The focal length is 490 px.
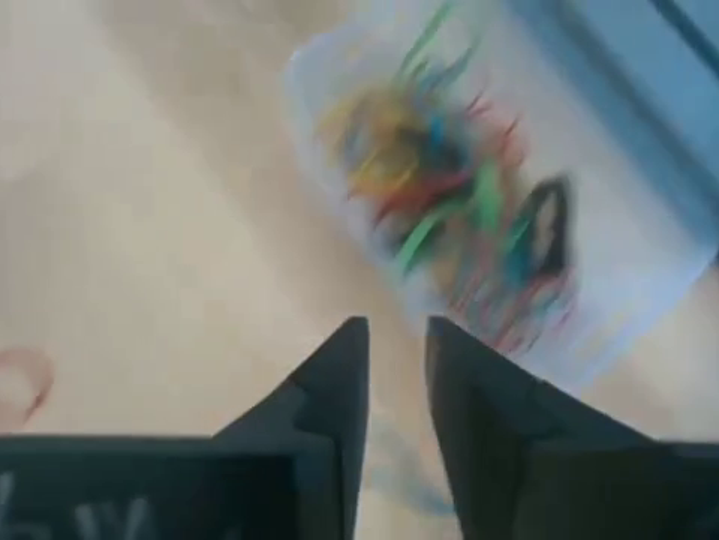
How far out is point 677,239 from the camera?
33.3 cm

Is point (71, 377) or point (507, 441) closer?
point (507, 441)

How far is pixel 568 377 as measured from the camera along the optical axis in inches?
11.73

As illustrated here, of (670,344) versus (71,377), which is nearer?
(71,377)

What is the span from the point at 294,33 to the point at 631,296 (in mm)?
274

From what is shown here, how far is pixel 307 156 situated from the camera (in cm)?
29.4

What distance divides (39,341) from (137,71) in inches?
6.42

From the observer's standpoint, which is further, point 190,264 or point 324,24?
point 324,24

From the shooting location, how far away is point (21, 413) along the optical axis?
0.780 ft

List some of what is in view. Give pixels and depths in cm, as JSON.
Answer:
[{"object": "bin", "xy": [647, 285], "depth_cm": 32.1}]

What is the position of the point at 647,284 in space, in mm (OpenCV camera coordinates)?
(187, 9, 321)

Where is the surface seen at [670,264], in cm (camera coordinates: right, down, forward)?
(20.6, -0.3, 32.7)

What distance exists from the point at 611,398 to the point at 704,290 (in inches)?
4.06

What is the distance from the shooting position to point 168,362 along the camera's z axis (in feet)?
0.84

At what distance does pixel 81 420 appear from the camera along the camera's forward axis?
0.24m

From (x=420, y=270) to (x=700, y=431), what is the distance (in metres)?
0.21

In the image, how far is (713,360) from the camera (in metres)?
0.32

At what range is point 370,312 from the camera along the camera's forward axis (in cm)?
28.3
